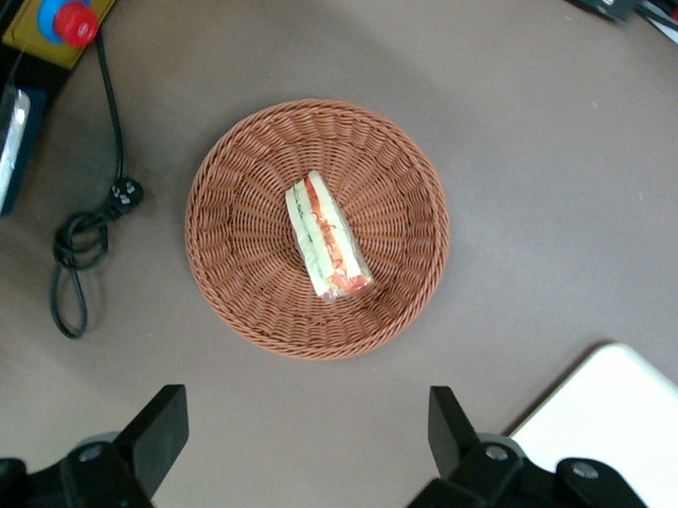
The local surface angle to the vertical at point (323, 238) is 43°.
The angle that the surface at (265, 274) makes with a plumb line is 87°.
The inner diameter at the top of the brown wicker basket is 273 millimetres.
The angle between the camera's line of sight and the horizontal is 79°.
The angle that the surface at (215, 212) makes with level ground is 59°.
